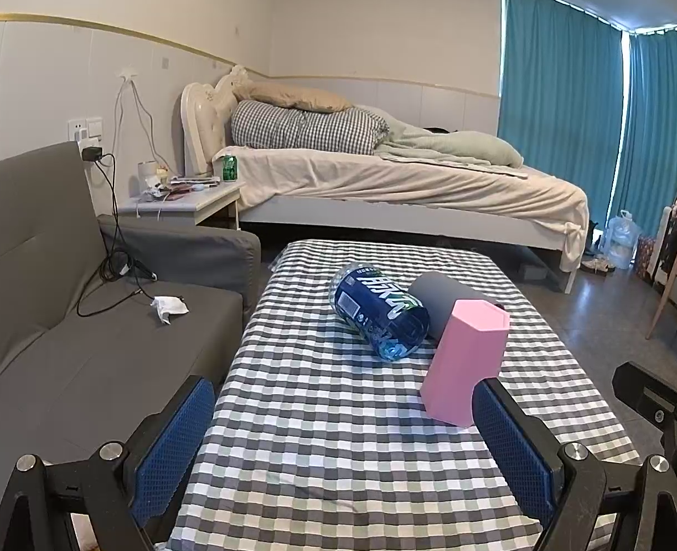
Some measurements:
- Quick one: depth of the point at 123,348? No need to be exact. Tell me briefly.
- Approximately 62 cm.
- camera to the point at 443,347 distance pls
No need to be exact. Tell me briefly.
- Depth: 26 cm.
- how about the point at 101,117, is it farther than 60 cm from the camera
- yes
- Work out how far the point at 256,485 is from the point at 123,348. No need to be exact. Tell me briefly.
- Close to 58 cm.
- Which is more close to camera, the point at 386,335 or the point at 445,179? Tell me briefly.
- That would be the point at 386,335.
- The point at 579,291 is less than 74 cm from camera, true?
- no
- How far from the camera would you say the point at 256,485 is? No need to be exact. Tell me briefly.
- I'd say 20 cm.
